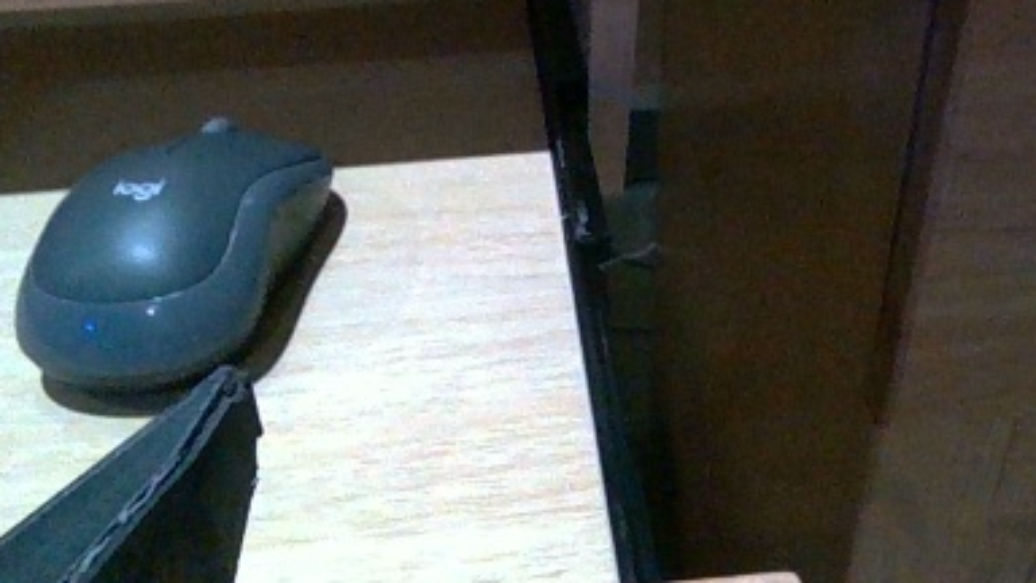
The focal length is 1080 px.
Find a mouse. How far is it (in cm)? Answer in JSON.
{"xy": [155, 265], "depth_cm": 22.5}
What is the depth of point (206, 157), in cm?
25.3
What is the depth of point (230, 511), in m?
0.095
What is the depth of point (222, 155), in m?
0.257
